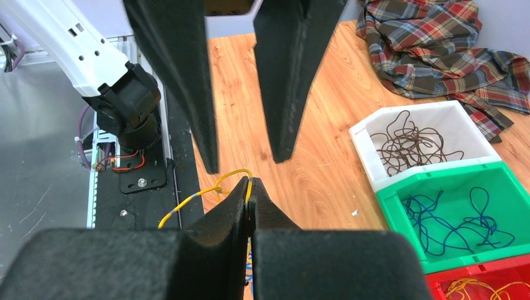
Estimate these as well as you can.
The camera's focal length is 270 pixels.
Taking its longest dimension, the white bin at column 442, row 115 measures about 7 inches.
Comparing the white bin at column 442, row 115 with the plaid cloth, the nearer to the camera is the white bin.
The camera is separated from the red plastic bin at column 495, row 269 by 12 inches.
